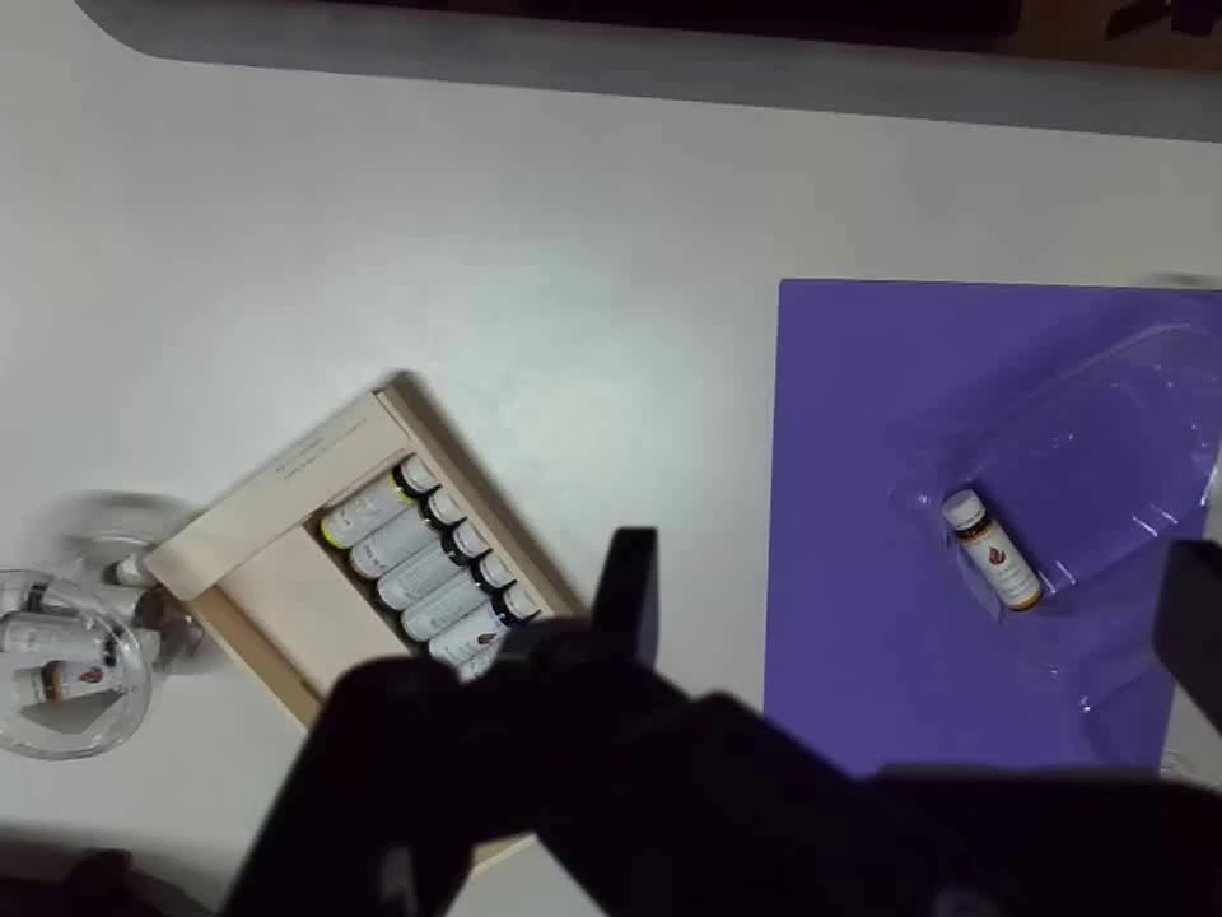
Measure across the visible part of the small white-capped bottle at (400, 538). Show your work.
Actual size ≈ 7.7 cm
Edges: (353, 570), (457, 500)
Size in the image = √((457 - 353)² + (570 - 500)²) = 125 px
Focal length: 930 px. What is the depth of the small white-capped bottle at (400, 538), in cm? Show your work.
Distance from the camera = focal length × actual size / size in the image = 930 × 7.7 / 125 = 57.3 cm
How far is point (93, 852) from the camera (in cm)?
64.4
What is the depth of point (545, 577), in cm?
57.1
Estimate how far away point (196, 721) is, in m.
0.611
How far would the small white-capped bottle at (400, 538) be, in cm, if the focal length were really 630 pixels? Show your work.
Distance from the camera = focal length × actual size / size in the image = 630 × 7.7 / 125 = 38.8 cm
